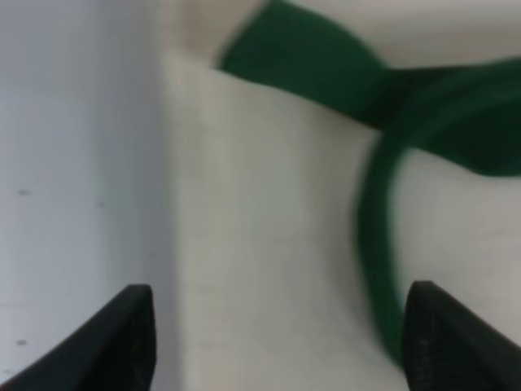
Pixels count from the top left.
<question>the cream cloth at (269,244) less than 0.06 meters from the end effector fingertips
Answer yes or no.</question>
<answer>No.</answer>
